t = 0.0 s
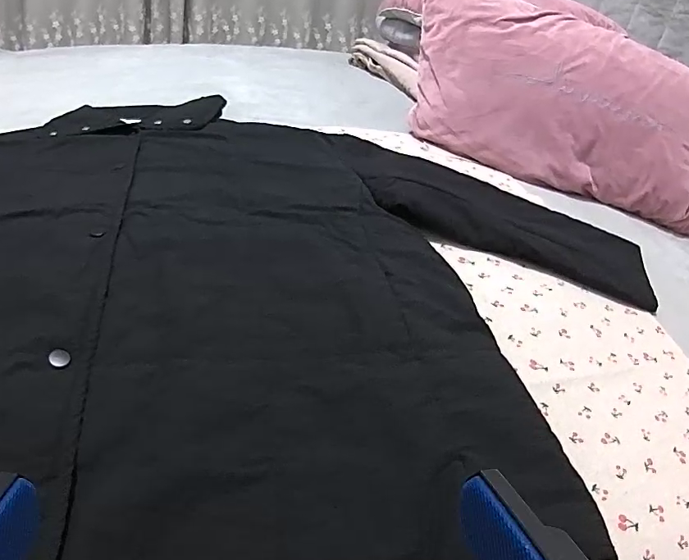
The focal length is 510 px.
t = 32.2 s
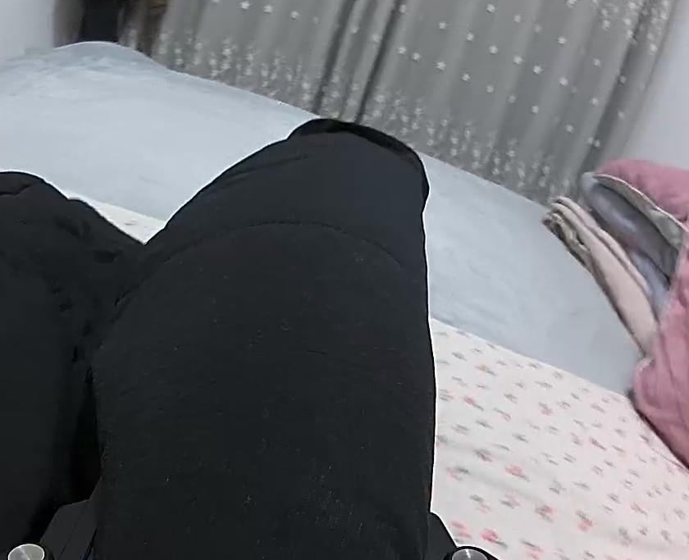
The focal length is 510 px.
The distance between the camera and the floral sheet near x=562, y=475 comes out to 37 centimeters.
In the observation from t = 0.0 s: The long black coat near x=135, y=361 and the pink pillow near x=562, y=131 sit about 75 centimeters from each other.
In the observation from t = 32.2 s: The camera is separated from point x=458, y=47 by 200 centimeters.
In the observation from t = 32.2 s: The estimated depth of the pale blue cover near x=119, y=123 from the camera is 73 centimeters.
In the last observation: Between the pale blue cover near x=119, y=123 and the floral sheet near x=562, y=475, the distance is 77 centimeters.
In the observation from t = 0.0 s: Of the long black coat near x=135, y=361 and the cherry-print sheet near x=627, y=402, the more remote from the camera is the cherry-print sheet.
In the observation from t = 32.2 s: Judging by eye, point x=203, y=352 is 9 centimeters from the camera.
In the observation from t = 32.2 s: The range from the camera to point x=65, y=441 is 11 centimeters.
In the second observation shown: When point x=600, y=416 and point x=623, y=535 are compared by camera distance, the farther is point x=600, y=416.
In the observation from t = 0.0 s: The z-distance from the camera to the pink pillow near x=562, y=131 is 77 centimeters.
